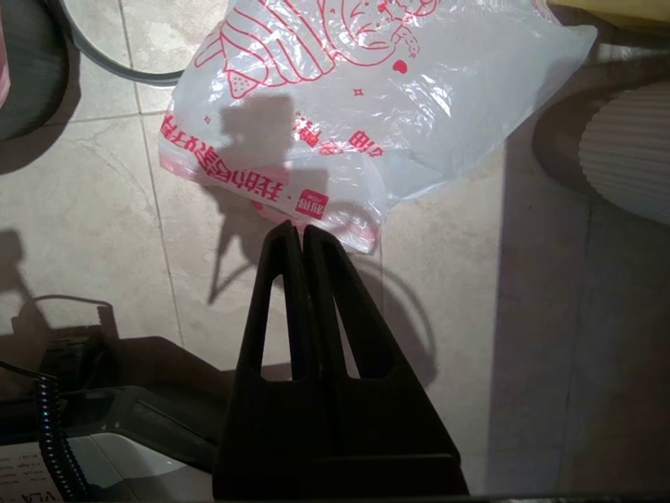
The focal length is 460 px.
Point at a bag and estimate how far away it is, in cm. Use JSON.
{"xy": [349, 97], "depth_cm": 48.0}
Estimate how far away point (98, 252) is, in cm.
64.4
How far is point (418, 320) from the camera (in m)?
0.697
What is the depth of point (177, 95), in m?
0.514
